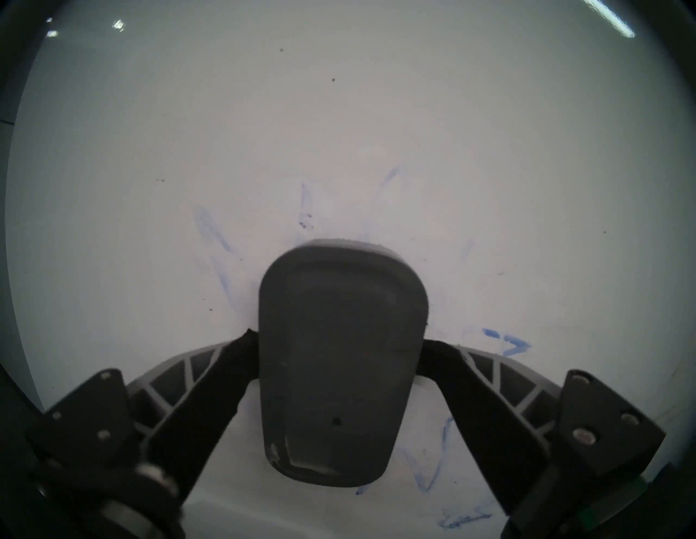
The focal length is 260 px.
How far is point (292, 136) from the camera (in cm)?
9.2
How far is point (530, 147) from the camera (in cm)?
8.6
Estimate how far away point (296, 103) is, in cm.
8.8
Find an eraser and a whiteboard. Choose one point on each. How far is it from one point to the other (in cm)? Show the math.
Eraser: at (341, 361), depth ≈ 9.3 cm
Whiteboard: at (339, 131), depth ≈ 9.0 cm
Gap in the image plane ≈ 8.1 cm
Depth gap = 9.3 - 9.0 = 0.3 cm
Distance = √(gap in the image plane² + depth gap²) = √(8.1² + 0.3²) = 8.1 cm
